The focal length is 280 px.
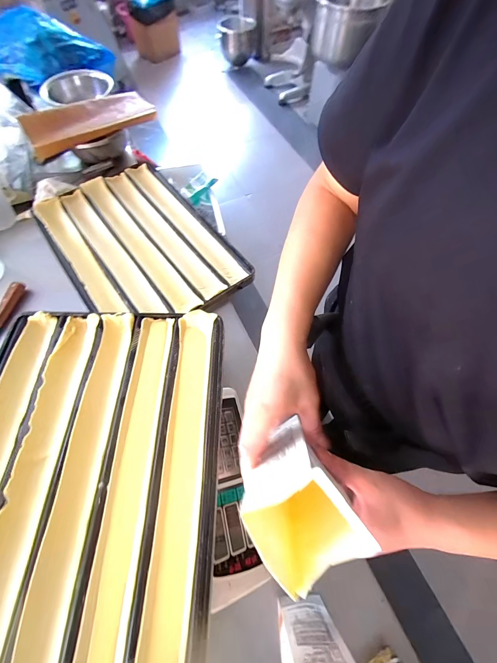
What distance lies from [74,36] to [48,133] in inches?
35.04

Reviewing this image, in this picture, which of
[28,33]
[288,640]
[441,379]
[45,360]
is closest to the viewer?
[441,379]

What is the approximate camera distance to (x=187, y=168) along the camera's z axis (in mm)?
1905

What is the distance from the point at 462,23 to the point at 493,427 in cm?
27.0

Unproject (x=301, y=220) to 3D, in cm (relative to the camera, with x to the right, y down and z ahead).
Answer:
(7.0, -14.6, 36.4)

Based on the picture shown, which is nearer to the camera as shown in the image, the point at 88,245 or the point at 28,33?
the point at 88,245

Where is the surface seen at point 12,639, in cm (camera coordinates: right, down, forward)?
(-29.3, 38.2, 34.2)

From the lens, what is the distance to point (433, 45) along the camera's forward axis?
17.4cm

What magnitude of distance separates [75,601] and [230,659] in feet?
0.967

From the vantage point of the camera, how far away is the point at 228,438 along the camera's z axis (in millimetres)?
529

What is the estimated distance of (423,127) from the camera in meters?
0.191

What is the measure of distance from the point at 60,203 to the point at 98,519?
0.863m

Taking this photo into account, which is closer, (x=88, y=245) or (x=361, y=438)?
(x=361, y=438)

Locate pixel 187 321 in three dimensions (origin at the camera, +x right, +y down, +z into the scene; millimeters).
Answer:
(-117, -19, 525)

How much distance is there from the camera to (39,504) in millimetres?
410

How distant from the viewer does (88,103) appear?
1007 mm

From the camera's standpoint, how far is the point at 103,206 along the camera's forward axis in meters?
0.860

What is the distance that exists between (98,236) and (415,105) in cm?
84.9

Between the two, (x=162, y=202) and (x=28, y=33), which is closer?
(x=162, y=202)

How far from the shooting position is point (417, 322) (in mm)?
236

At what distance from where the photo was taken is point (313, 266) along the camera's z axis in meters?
0.355

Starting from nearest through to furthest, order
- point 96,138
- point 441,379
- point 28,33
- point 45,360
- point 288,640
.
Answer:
point 441,379, point 288,640, point 45,360, point 96,138, point 28,33

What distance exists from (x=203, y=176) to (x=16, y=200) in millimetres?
1225
